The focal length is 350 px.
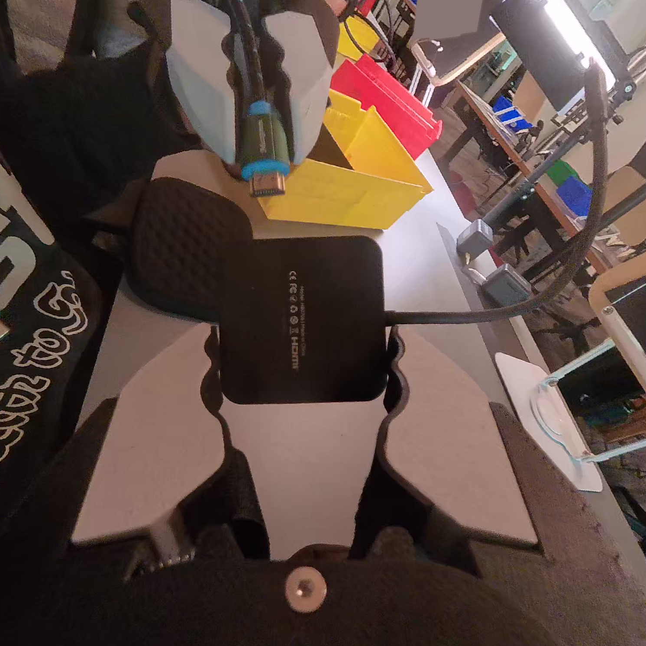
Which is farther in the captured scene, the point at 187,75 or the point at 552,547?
the point at 187,75

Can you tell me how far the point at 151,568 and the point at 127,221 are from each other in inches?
14.58

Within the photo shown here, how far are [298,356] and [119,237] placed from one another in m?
0.307

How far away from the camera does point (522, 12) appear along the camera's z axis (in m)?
0.741

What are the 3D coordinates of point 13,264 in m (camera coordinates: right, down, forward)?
(-0.226, -0.041, 0.245)

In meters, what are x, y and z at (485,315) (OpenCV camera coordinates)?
(0.062, -0.002, 0.140)

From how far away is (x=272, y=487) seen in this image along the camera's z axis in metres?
0.278

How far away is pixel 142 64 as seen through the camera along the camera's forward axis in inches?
10.89

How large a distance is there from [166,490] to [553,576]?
0.223 feet

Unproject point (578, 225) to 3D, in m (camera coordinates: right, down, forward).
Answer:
(1.274, -0.477, 1.880)

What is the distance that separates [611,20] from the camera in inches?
182.89

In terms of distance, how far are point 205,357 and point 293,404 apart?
0.244m

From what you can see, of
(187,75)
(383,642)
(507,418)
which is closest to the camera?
(383,642)

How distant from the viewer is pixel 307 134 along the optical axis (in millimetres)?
156

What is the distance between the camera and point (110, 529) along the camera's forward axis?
0.056 m

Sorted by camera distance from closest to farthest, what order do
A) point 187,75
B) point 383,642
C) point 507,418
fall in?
1. point 383,642
2. point 507,418
3. point 187,75

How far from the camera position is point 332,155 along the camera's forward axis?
1.852 ft

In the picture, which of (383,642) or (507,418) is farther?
(507,418)

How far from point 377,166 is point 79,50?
84.8 centimetres

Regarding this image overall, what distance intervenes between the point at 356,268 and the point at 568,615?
10.5 cm

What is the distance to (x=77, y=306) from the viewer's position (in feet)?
0.863

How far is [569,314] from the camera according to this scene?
320.8 centimetres
